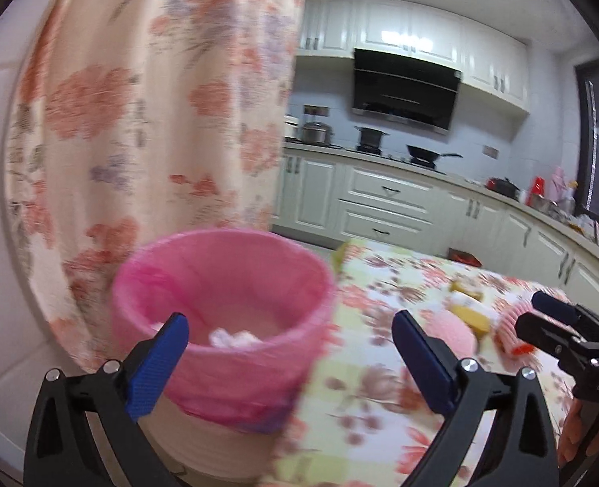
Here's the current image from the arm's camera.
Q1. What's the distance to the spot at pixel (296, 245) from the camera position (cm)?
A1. Approx. 33.0 centimeters.

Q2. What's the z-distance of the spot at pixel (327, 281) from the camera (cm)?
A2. Approx. 25.9 centimeters.

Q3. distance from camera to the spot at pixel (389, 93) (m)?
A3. Approx. 1.702 meters.

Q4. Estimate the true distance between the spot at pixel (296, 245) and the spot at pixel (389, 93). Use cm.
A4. Approx. 201.3 centimeters.

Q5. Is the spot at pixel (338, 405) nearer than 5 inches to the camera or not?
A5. No.

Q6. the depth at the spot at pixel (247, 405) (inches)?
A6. Approx. 7.3 inches.

